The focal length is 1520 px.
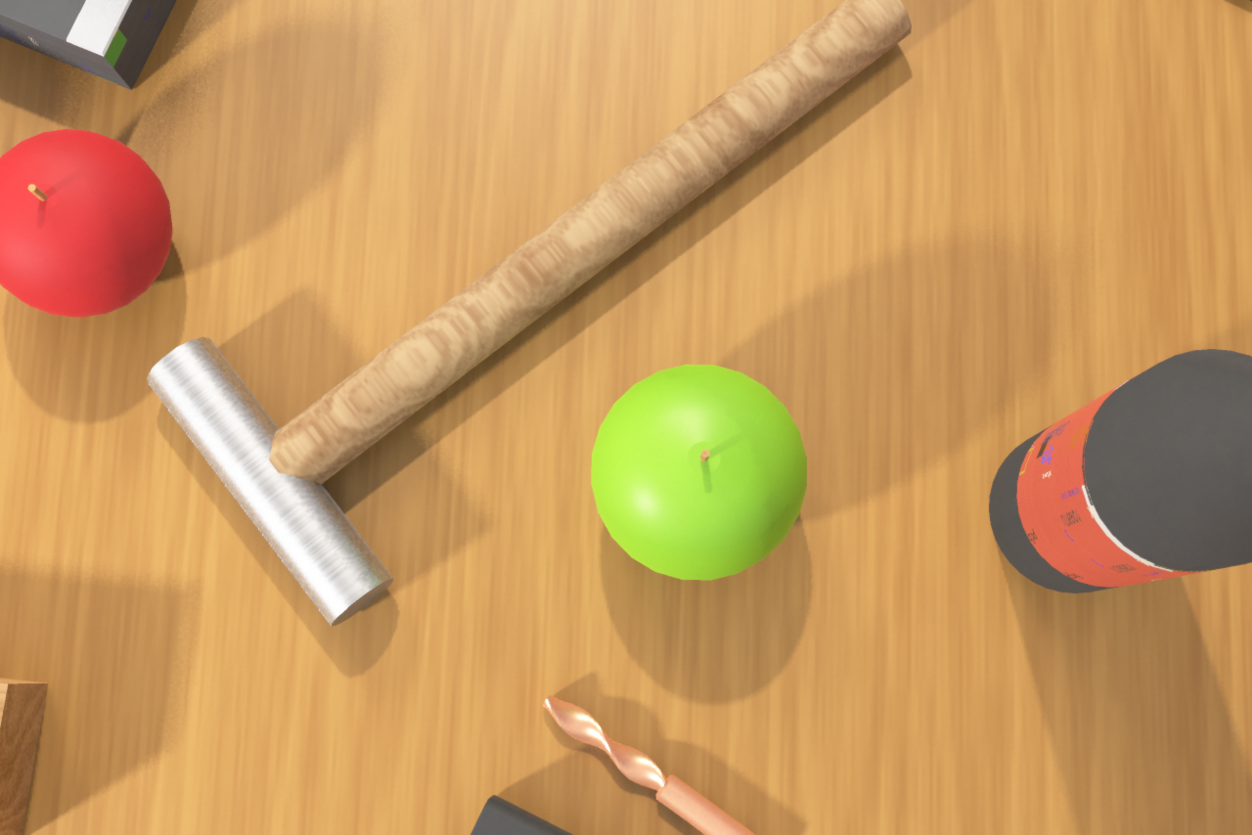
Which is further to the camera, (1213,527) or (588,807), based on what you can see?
(588,807)

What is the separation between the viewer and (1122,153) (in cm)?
57.6

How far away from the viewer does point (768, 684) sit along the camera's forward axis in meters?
0.542

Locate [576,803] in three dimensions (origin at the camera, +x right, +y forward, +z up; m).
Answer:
(-0.017, 0.535, -0.135)

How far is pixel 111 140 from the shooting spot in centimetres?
53.0

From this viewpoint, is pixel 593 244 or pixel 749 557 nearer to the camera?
pixel 749 557

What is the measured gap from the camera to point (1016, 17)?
1.918 ft

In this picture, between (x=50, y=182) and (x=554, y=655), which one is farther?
(x=554, y=655)

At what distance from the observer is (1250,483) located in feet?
1.225

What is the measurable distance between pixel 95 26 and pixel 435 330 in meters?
0.165

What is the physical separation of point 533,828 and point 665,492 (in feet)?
0.409

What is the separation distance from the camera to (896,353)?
1.845 ft

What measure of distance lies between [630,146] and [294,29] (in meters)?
0.136

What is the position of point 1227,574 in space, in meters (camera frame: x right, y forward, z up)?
(0.217, 0.549, -0.057)

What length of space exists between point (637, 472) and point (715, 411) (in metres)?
0.032

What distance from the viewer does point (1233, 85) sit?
0.580 metres

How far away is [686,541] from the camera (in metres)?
0.492
